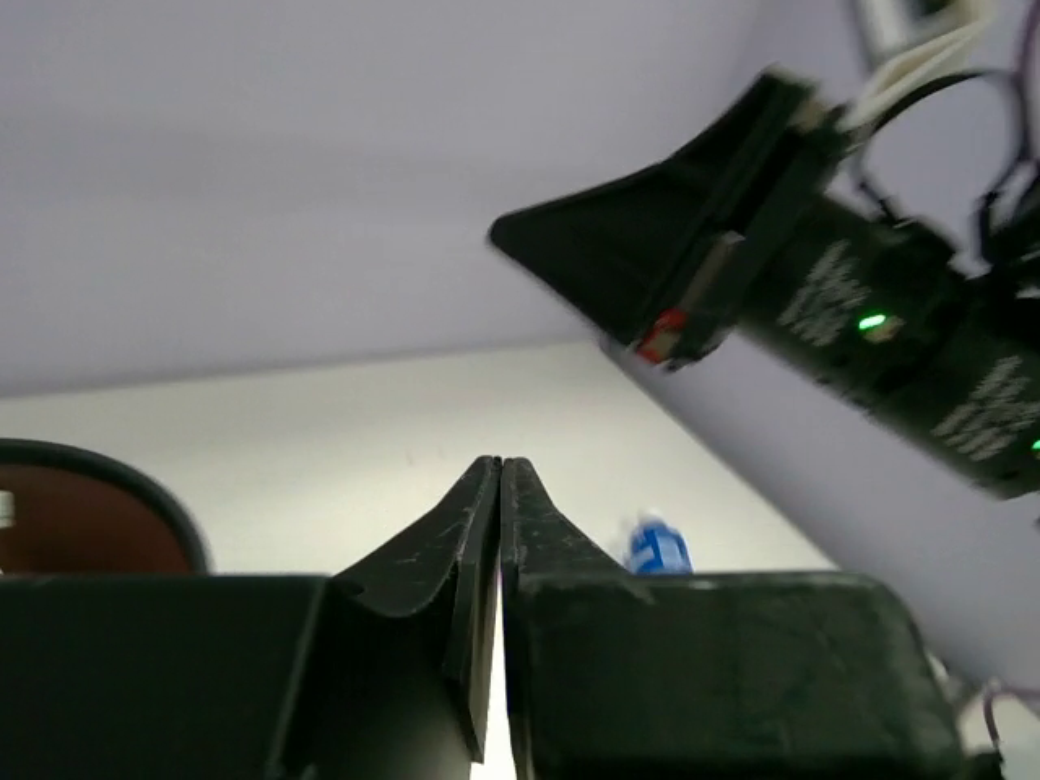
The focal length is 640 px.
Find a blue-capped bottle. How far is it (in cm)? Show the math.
Pixel: (655, 545)
Opposite edges: (629, 545), (686, 545)
Apparent size = 686 − 629 = 57 px
True size ≈ 6.0 cm
Depth = focal length × true size / apparent size = 640 × 6.0 / 57 = 67.4 cm
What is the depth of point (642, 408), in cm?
99.5
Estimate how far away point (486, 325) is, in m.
0.975
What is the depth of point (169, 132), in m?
0.576
